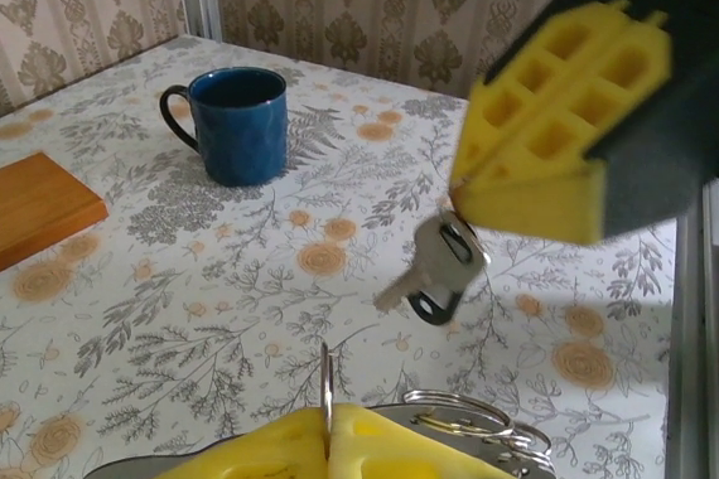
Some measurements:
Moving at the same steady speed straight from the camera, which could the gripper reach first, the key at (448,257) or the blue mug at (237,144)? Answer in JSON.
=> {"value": "the key"}
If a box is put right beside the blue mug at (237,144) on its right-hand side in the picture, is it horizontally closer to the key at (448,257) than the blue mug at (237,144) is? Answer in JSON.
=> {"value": "yes"}
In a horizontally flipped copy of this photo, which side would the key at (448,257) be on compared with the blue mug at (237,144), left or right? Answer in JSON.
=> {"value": "left"}
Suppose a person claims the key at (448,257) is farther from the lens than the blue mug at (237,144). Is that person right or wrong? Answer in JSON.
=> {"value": "wrong"}
